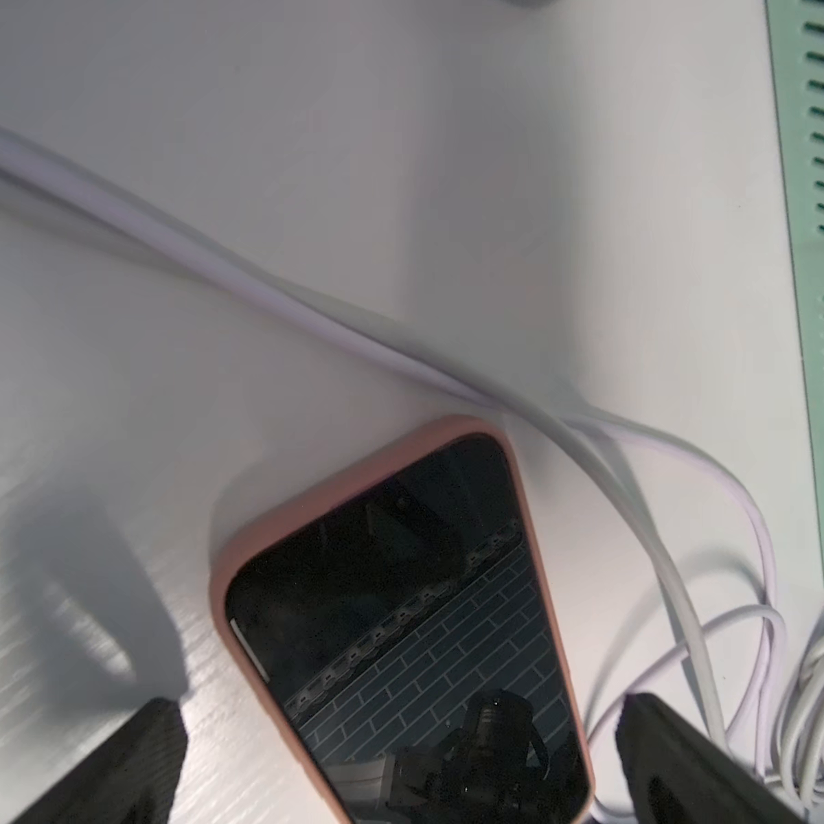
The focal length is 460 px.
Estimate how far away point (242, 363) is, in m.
0.09
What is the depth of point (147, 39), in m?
0.07
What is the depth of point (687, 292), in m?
0.14
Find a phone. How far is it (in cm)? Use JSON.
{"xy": [382, 605], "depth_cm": 10.8}
